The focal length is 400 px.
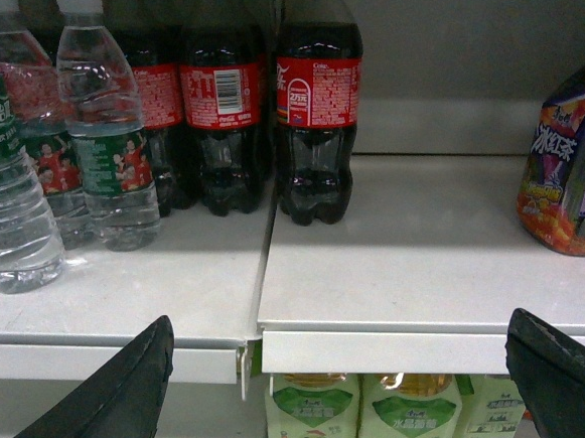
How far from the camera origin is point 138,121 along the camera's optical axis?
14.01 inches

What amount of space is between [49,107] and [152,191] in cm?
10.7

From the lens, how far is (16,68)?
321mm

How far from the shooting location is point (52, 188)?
362 millimetres

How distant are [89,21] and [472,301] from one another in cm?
37.1

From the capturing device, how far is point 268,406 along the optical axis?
396 mm

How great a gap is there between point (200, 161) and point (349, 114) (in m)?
0.161

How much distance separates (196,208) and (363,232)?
192 mm

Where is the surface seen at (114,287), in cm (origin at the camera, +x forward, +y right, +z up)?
(34.4, -15.2, -5.9)

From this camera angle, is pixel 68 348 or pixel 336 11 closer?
pixel 68 348

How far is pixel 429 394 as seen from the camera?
0.377m

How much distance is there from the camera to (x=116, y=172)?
352mm

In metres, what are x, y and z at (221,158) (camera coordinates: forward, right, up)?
(0.419, -0.073, 0.062)

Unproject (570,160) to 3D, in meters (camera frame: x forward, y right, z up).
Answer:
(0.332, 0.233, 0.049)

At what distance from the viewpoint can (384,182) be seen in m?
0.510

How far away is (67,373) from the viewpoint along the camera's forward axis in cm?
29.6

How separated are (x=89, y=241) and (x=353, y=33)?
31.8 cm

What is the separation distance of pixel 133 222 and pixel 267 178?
0.181 m

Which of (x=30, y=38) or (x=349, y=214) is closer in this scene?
(x=30, y=38)

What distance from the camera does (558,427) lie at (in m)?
0.080
